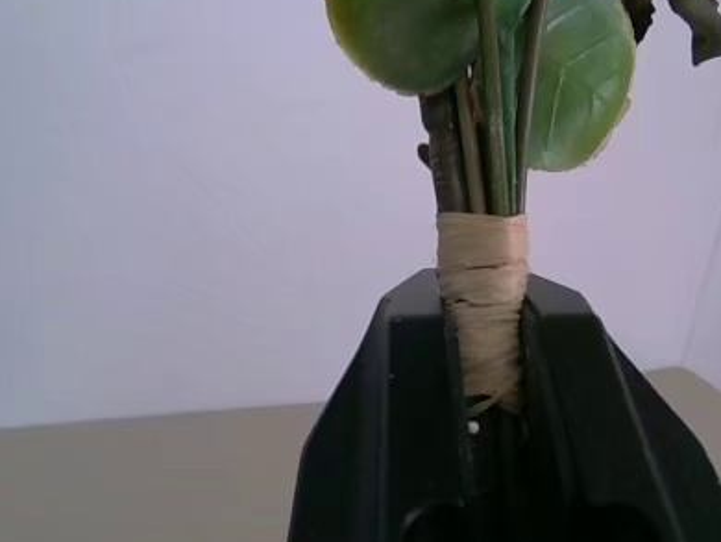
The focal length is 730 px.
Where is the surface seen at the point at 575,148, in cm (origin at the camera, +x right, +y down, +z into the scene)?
(2.6, -1.5, 8.5)

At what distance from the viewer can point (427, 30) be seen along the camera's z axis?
0.081 meters

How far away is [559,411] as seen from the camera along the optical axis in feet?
0.221

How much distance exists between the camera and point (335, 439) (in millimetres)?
68

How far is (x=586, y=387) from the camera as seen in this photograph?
69mm

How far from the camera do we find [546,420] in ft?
0.221

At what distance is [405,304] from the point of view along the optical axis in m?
0.085

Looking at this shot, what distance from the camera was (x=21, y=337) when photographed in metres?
0.555

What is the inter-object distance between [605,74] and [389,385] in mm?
47

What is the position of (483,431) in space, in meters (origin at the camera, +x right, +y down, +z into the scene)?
(0.014, 0.018, 0.081)

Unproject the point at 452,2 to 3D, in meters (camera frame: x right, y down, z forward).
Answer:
(0.010, -0.030, 0.079)

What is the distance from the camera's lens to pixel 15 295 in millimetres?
542

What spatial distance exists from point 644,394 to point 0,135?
52.0 centimetres

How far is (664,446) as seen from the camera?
65 mm

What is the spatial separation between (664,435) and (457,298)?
0.026m
